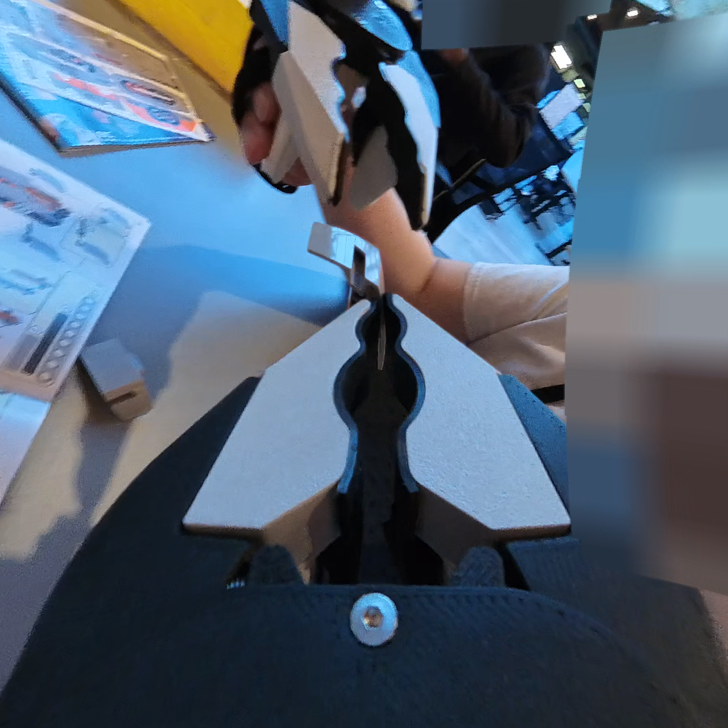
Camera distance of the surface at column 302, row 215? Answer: roughly 52.8 centimeters
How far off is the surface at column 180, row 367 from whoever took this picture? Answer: roughly 32.5 centimeters
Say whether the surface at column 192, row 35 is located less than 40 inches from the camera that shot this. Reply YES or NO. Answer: YES
